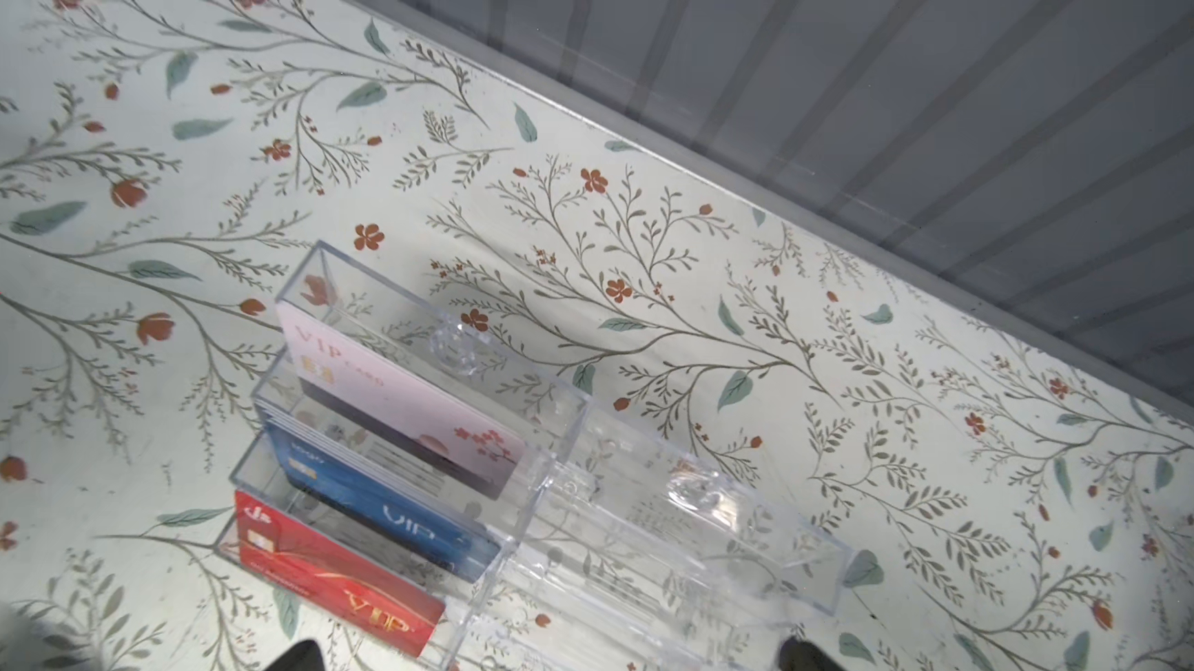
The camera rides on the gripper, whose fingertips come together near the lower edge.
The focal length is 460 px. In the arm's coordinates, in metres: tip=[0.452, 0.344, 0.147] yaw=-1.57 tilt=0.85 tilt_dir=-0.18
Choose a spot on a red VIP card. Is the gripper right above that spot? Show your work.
Red VIP card: pixel (289, 552)
Going straight down, the gripper lands at: (494, 627)
Gap right in the picture ≈ -0.080 m
Gap up in the picture ≈ 0.027 m
Picture right, in the arm's axes = (cos(yaw), sin(yaw)) = (cos(-1.57), sin(-1.57)) = (0.001, -1.000)
Picture up, in the arm's axes = (-sin(yaw), cos(yaw)) = (1.000, 0.001)
Move = gap right · picture right + gap up · picture up = -0.080 · (0.001, -1.000) + 0.027 · (1.000, 0.001) = (0.027, 0.080) m
Target = tip + move = (0.452, 0.344) + (0.027, 0.080) = (0.479, 0.424) m
Distance to move = √(0.027² + 0.080²) = 0.084 m
Lined up (within 0.02 m)? 0.084 ≥ 0.02, so no
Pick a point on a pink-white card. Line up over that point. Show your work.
Pink-white card: pixel (372, 391)
Going straight down, the gripper lands at: (494, 627)
Gap right in the picture ≈ -0.050 m
Gap up in the picture ≈ 0.070 m
Picture right, in the arm's axes = (cos(yaw), sin(yaw)) = (cos(-1.57), sin(-1.57)) = (0.001, -1.000)
Picture up, in the arm's axes = (-sin(yaw), cos(yaw)) = (1.000, 0.001)
Move = gap right · picture right + gap up · picture up = -0.050 · (0.001, -1.000) + 0.070 · (1.000, 0.001) = (0.070, 0.050) m
Target = tip + move = (0.452, 0.344) + (0.070, 0.050) = (0.522, 0.394) m
Distance to move = √(0.070² + 0.050²) = 0.086 m
Lined up already (within 0.02 m)? 0.086 ≥ 0.02, so no
